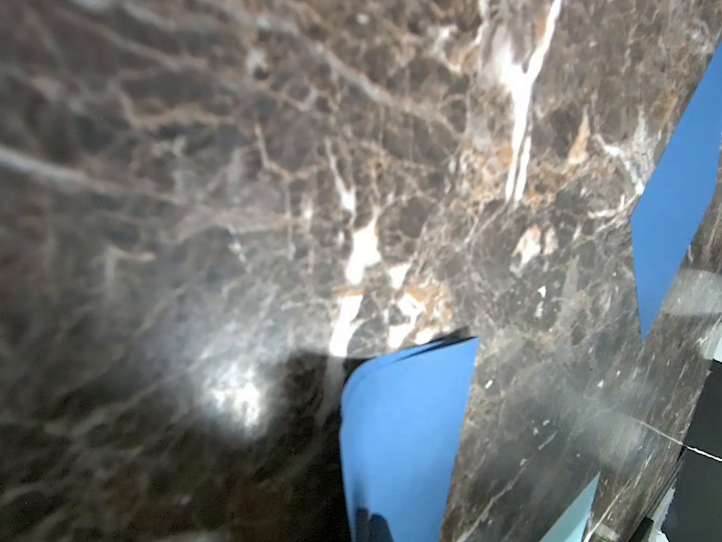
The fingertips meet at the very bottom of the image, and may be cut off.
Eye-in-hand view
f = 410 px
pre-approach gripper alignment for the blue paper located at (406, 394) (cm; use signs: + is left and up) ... -1.1, 2.4
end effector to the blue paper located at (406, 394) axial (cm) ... 1.7
